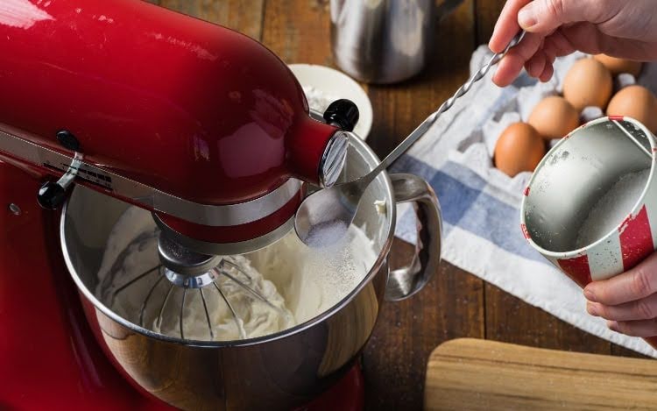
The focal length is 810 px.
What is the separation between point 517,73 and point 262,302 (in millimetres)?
345

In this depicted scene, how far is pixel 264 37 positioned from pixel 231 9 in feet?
0.26

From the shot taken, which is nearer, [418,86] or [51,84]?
[51,84]

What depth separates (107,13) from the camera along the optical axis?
487 mm

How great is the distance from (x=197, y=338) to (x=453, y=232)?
0.40 metres

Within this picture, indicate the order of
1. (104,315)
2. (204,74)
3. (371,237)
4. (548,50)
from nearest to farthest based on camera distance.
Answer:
(204,74), (104,315), (371,237), (548,50)

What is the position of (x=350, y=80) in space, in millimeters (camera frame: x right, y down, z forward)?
(31, -175, 1125)

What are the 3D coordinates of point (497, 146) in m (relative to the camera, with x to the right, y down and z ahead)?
(0.22, -0.08, 1.06)

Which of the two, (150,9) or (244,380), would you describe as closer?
(150,9)

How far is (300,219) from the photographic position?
582mm

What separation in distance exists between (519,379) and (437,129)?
0.41 metres

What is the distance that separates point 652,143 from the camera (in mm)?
592

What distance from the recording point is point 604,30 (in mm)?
784

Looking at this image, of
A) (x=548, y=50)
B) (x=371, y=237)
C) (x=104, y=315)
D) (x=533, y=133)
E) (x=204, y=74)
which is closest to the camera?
(x=204, y=74)

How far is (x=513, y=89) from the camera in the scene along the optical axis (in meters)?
1.14

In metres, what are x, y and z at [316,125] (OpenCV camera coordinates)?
(-0.01, -0.05, 0.49)

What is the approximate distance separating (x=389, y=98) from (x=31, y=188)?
620 mm

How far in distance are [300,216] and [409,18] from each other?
2.00 feet

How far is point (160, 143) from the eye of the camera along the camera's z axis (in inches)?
18.7

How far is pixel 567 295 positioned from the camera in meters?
0.94

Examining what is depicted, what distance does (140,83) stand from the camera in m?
0.47

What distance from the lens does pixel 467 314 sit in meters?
0.94

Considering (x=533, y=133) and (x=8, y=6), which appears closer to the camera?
(x=8, y=6)
